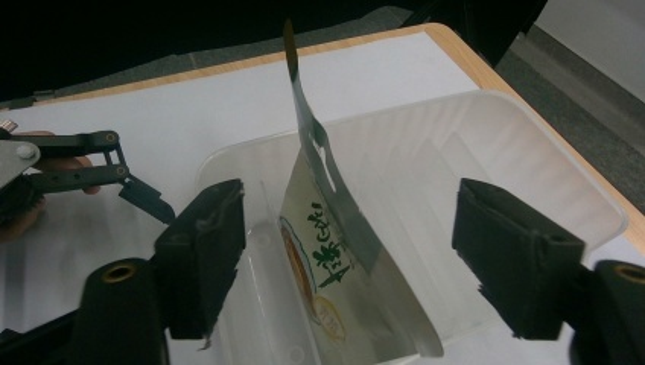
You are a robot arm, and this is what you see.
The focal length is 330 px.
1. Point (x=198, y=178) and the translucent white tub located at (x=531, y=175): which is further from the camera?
translucent white tub located at (x=531, y=175)
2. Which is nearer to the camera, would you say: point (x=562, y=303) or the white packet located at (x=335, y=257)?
point (x=562, y=303)
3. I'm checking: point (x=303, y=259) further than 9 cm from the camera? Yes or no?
yes
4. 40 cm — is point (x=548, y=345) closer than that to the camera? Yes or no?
yes
